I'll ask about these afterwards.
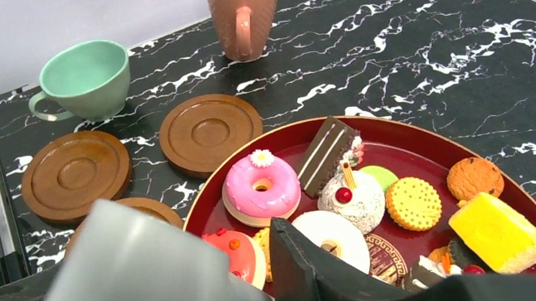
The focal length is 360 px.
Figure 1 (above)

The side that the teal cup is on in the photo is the left.
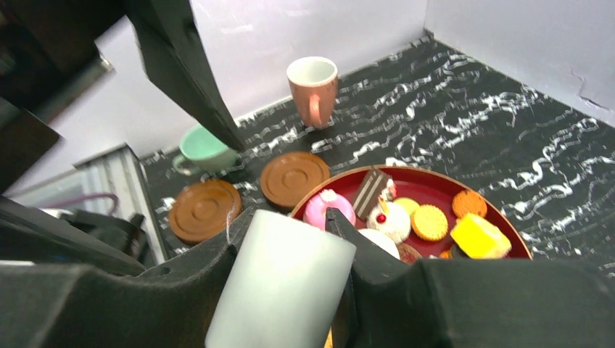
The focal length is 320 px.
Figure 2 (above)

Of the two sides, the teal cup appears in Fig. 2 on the left.
